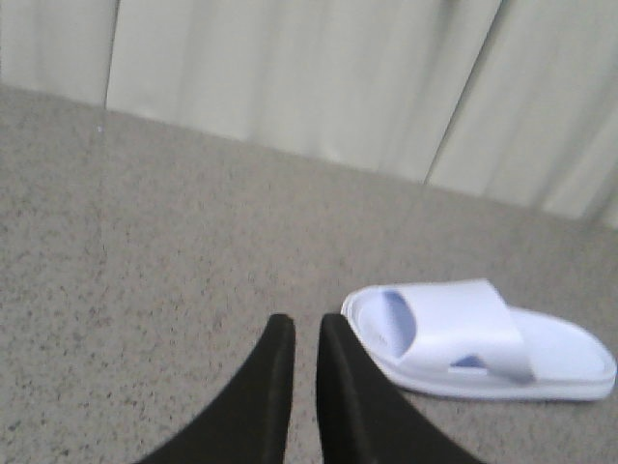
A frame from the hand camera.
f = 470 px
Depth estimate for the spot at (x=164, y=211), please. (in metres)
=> 0.444 metres
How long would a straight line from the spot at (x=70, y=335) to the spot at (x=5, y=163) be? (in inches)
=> 8.5 inches
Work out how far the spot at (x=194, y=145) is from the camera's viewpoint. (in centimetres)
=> 57.1 centimetres
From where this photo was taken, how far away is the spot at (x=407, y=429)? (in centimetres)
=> 7.0 centimetres
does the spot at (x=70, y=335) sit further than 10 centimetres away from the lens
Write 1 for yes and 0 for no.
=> 1
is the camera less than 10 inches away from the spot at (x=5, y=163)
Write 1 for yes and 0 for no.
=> 0
